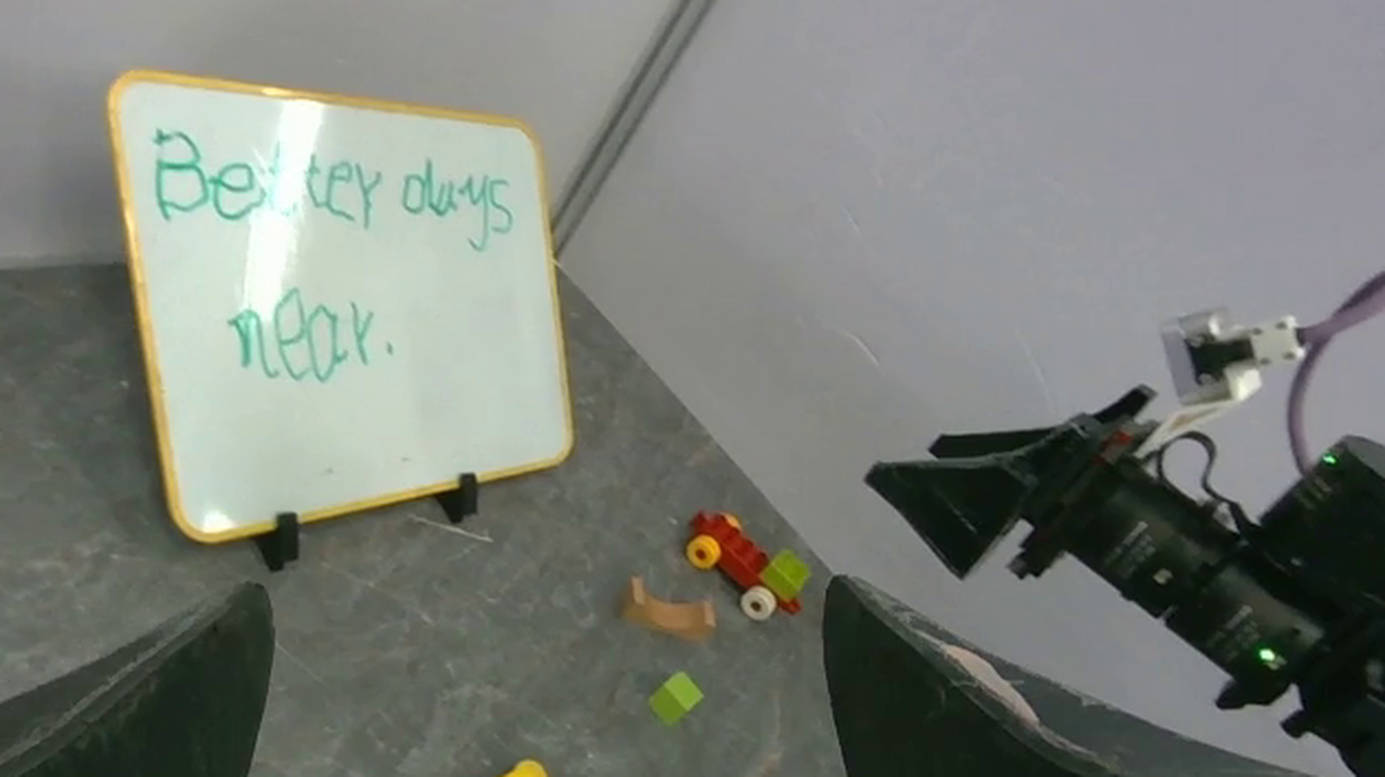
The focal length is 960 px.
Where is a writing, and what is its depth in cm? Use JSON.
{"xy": [302, 340], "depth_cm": 62.4}
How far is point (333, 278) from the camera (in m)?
0.642
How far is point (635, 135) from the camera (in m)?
1.034
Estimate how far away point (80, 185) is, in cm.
70.2
